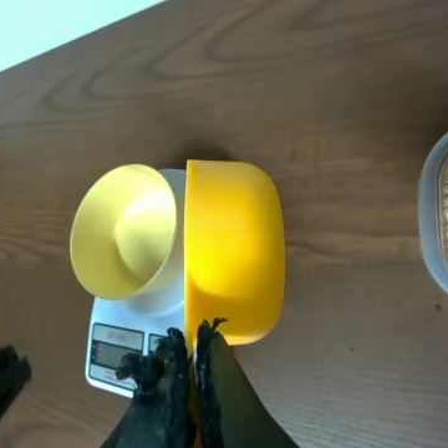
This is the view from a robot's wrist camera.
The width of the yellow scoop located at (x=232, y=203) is 2.9 cm.
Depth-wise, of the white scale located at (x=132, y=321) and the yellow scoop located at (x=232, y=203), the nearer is the yellow scoop.
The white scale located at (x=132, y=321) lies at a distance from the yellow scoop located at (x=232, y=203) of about 29.8 cm.
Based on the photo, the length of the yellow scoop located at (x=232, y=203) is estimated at 5.4 cm.
